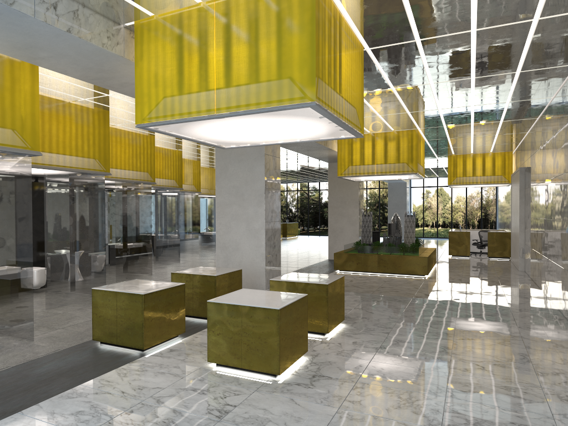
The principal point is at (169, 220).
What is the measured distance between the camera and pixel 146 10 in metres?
7.68

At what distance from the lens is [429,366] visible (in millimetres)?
8127

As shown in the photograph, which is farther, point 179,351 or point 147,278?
point 147,278

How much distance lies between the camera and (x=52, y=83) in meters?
11.8

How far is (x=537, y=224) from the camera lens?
55.4ft

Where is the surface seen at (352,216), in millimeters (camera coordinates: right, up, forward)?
(9952, 196, 25669)

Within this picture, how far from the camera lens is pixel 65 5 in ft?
23.1

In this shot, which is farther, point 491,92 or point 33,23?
point 491,92

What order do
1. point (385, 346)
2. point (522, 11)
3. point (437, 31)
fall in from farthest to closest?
point (385, 346) → point (437, 31) → point (522, 11)

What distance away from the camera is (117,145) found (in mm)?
17927

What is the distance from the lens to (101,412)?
6305 millimetres

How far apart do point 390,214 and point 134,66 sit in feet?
139

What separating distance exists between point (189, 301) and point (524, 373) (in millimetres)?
6669

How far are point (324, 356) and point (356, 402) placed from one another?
2.14 metres

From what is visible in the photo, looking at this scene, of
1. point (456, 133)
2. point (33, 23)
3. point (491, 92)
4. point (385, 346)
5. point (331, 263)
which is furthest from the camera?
point (331, 263)

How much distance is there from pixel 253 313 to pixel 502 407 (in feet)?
11.6

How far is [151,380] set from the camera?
24.7ft

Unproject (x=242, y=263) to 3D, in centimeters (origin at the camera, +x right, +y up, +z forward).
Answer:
(222, -130, 1429)

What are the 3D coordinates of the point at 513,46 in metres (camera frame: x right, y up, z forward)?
(6.78, 3.42, 9.31)

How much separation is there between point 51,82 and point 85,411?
324 inches

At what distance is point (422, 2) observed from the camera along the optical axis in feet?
24.0

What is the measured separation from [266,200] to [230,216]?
1207mm

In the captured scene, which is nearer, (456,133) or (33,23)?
(33,23)
